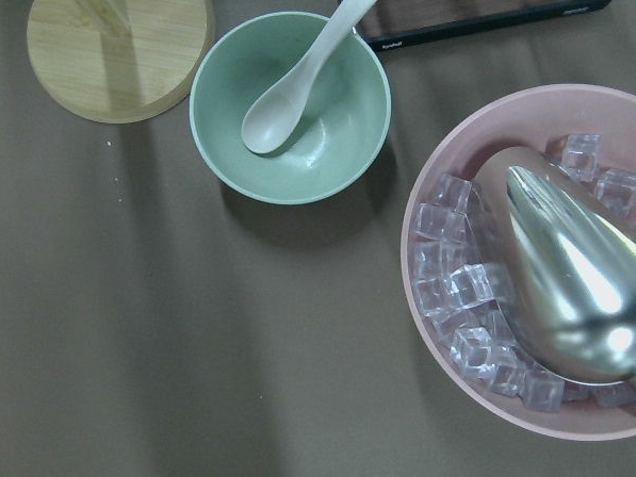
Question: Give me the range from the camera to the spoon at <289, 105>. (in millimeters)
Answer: About 368 millimeters from the camera.

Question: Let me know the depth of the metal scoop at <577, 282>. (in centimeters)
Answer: Estimated at 27.8 centimeters.

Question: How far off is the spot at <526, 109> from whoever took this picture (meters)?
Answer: 0.303 meters or so.

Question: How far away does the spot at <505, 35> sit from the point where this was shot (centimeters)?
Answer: Somewhere near 39.4 centimeters.

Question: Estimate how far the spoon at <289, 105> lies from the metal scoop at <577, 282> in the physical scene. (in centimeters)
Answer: 22.8 centimeters

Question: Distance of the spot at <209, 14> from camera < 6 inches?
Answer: nope

